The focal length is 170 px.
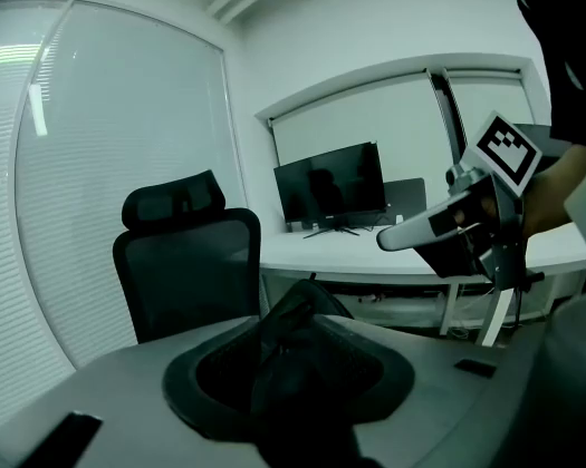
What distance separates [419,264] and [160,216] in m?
0.844

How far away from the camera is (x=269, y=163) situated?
4.685ft

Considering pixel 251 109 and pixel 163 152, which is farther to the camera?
pixel 251 109

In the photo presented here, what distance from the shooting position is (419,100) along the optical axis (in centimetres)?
83.3

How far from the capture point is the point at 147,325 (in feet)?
1.388

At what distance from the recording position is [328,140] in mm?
1221

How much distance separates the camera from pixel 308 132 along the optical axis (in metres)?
1.278

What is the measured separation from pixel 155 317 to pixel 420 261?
2.877 ft

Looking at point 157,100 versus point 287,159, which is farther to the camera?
point 287,159

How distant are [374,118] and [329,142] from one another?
37.5 centimetres

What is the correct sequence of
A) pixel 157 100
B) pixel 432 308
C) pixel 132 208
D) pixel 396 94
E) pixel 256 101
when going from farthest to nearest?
pixel 256 101
pixel 432 308
pixel 396 94
pixel 157 100
pixel 132 208

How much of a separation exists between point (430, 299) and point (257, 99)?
2255 mm

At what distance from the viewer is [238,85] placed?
1.118 m

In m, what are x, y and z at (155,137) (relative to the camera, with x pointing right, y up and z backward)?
(-0.672, 0.482, -0.624)

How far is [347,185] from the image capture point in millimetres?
910

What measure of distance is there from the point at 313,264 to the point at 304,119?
1.255m

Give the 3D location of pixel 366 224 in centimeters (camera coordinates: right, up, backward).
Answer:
(47.3, 6.1, -104.3)

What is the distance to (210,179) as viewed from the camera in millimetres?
486

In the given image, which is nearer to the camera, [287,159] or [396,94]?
[396,94]

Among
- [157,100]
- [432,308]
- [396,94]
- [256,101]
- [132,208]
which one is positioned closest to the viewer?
[132,208]

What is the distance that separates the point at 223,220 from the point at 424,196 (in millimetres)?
1041

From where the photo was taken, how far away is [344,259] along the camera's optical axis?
0.617 metres

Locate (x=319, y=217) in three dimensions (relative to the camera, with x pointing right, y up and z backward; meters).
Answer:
(0.169, 0.102, -1.060)
